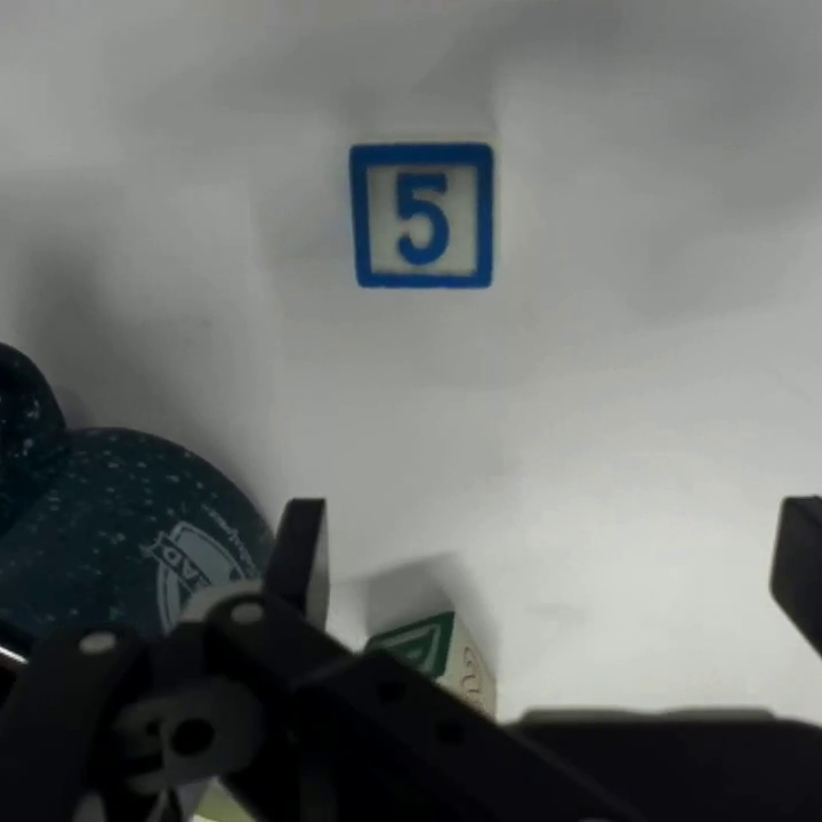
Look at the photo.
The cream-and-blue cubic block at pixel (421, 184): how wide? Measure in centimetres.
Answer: approx. 2.9 centimeters
